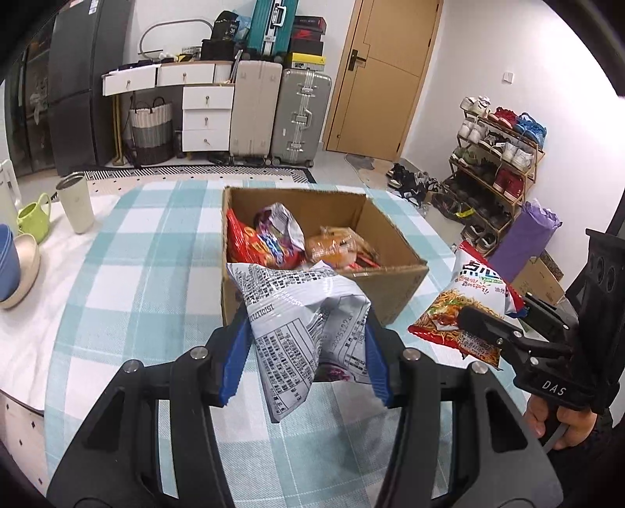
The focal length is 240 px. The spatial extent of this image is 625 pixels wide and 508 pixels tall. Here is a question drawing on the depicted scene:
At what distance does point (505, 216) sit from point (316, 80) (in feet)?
6.967

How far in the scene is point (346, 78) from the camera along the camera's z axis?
2547mm

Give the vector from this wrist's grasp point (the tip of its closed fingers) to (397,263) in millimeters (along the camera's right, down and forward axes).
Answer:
(138, -6, 218)

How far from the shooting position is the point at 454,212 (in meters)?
1.587

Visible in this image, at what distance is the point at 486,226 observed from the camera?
1.833 m

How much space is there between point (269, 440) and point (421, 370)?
0.262 meters

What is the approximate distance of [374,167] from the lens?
2890 mm

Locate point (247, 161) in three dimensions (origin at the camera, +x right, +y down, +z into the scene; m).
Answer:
(-0.545, -0.749, 2.042)

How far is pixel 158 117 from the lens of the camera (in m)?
1.638

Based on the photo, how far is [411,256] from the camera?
1.059 ft

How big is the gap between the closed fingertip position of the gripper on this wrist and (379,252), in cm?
28.8

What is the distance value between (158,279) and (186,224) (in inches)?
6.39

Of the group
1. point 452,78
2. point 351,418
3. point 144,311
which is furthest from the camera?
point 452,78

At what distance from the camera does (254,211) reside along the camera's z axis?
0.382 m

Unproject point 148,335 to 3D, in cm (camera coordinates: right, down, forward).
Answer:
(-23.6, 13.5, 28.0)

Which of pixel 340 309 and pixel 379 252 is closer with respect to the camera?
pixel 340 309

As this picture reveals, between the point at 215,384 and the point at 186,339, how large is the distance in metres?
0.290

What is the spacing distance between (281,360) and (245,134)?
6.961ft

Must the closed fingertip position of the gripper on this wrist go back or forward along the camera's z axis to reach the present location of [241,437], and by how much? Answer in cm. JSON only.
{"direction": "forward", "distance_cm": 8.1}

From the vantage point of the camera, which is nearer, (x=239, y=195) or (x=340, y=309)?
(x=340, y=309)

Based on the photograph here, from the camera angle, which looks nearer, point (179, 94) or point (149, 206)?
point (149, 206)

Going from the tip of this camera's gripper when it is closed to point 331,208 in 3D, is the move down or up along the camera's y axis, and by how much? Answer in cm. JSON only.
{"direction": "up", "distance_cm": 9.9}

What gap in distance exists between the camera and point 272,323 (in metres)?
0.099

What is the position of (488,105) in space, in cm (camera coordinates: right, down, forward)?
(179.7, -137.2, 154.4)

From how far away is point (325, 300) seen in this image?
0.108 meters

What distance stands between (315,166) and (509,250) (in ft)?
6.771

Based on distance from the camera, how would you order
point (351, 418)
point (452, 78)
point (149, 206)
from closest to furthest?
point (351, 418) < point (149, 206) < point (452, 78)
